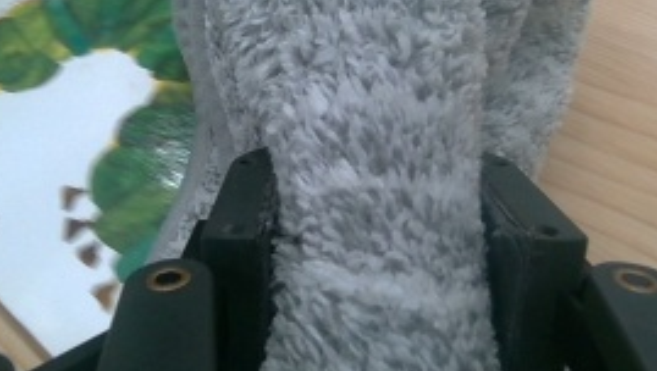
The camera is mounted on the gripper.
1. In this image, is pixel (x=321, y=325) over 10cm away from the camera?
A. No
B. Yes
A
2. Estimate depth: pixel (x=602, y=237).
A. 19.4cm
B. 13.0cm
B
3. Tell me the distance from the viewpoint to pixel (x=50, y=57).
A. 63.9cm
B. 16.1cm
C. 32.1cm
B
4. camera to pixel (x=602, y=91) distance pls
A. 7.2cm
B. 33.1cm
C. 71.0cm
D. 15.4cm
D
